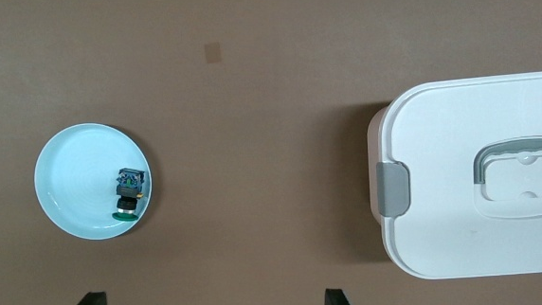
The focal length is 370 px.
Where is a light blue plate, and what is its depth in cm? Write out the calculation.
Location: (80, 163)
Endpoints: (92, 123), (92, 239)
Apparent size = 239 - 123 = 116 px
Physical size ≈ 18.5 cm
Distance = focal length * physical size / apparent size = 370 * 18.5 / 116 = 59.0 cm
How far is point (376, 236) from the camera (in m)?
0.592
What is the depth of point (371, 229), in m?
0.591
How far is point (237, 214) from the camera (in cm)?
59.3
